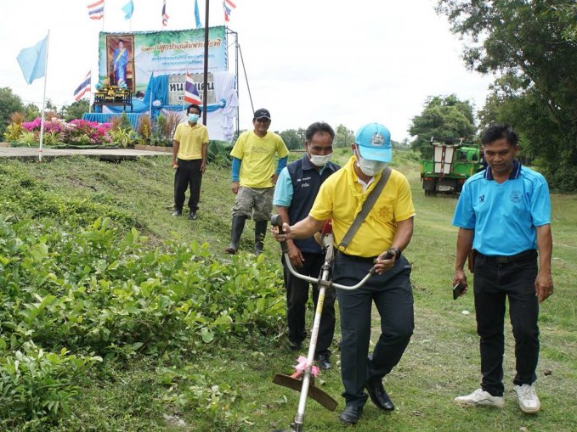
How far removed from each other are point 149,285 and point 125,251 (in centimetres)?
162

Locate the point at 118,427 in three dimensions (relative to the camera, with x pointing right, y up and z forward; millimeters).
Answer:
(-926, -1153, 3672)

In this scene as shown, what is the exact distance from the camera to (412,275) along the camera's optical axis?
9.82 metres

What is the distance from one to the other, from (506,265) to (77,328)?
9.44ft

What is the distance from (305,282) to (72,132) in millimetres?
15386

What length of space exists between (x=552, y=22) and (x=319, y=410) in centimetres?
2614

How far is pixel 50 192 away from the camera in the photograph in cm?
954

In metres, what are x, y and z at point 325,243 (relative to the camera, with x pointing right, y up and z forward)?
(0.25, -0.18, 4.52)

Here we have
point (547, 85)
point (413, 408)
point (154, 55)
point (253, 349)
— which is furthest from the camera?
point (154, 55)

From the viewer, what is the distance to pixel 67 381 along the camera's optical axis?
3.81 metres

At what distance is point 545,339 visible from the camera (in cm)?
662

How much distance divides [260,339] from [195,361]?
0.86 metres

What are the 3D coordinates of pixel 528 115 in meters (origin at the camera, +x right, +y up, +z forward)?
(11.95, 5.02, 33.36)

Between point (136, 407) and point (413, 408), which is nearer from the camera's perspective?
point (136, 407)

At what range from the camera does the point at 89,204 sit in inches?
353

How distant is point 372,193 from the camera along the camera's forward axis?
419 centimetres

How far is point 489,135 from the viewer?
4.38 m

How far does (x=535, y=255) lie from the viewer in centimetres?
443

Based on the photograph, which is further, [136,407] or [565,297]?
[565,297]

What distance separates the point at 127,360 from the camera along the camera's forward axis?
463 cm

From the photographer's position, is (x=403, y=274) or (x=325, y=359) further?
(x=325, y=359)

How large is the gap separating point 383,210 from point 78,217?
518cm

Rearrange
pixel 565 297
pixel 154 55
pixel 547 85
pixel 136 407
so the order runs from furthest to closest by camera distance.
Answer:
1. pixel 154 55
2. pixel 547 85
3. pixel 565 297
4. pixel 136 407
